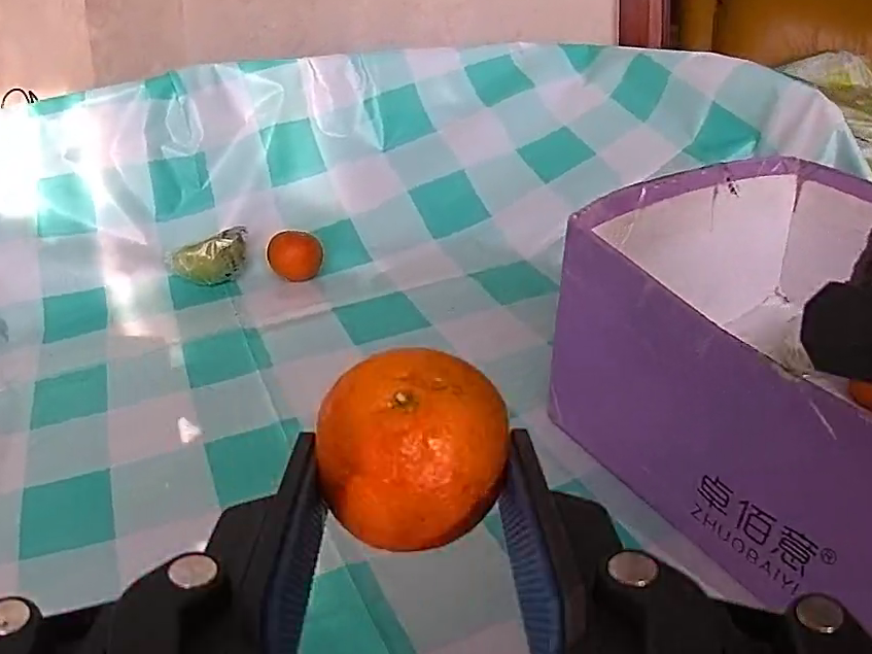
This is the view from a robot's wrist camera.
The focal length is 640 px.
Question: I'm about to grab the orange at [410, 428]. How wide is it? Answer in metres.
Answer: ~0.033 metres

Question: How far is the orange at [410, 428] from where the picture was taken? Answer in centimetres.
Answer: ~10.0 centimetres

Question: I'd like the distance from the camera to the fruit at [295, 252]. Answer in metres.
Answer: ~0.488 metres

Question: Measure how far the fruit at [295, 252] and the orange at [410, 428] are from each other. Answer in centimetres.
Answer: ~40.3 centimetres

